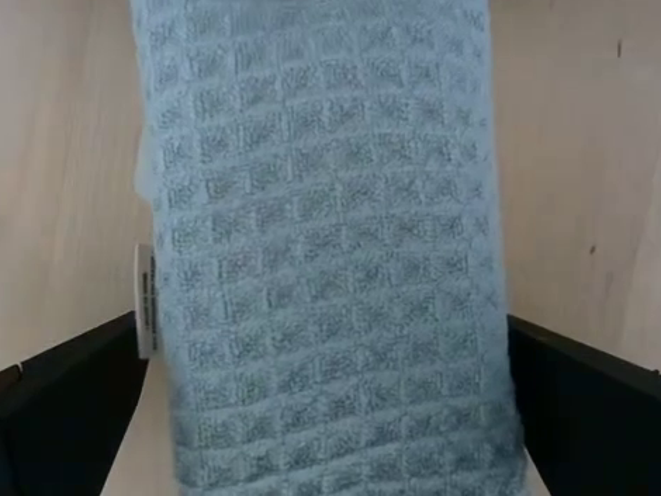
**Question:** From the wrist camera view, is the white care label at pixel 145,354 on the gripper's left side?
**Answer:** Yes

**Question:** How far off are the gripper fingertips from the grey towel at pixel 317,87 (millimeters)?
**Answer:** 56 millimeters

